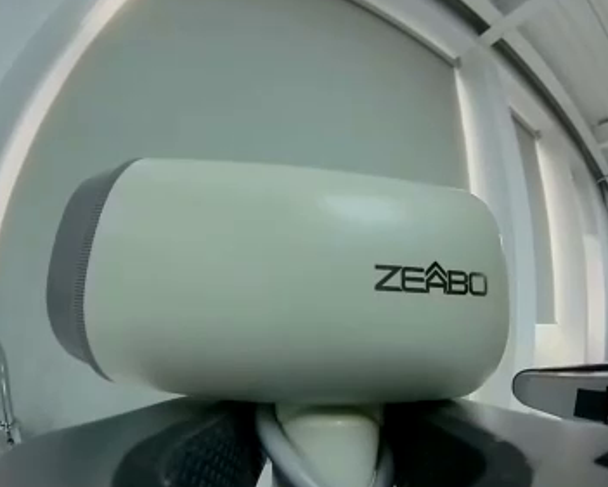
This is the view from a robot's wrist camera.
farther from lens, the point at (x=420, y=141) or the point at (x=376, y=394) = The point at (x=420, y=141)
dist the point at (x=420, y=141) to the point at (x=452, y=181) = 0.21 m
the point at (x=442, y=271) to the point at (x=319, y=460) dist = 0.07 m
